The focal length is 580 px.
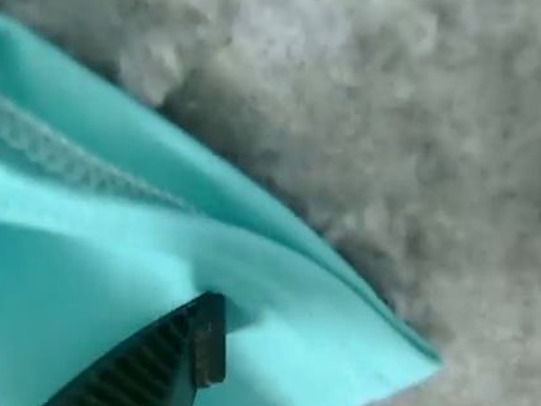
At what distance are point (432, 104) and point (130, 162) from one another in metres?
0.050

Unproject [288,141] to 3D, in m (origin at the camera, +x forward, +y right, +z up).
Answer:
(0.100, 0.003, 0.011)

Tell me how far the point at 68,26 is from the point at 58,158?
21 mm

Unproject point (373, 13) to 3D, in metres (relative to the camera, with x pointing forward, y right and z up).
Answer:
(0.088, 0.015, 0.028)

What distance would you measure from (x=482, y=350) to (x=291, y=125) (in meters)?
0.067

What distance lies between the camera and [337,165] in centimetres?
10.2

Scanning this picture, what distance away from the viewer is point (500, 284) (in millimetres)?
115

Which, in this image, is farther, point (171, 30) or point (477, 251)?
point (477, 251)

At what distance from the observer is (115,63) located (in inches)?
3.69

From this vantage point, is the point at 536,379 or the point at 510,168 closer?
the point at 510,168

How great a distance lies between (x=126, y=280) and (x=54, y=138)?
3.2 centimetres

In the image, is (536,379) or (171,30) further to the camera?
(536,379)

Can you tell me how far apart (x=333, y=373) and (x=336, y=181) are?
47 millimetres

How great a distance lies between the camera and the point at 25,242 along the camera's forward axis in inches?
4.06

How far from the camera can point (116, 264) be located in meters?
0.108

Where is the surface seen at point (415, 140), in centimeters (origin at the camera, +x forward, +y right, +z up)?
(9.9, 2.5, 1.1)

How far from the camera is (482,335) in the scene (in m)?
0.123

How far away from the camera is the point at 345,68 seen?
93mm

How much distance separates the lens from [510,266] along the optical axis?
4.43 inches

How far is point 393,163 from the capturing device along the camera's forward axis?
0.333ft

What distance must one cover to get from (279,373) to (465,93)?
6.9cm
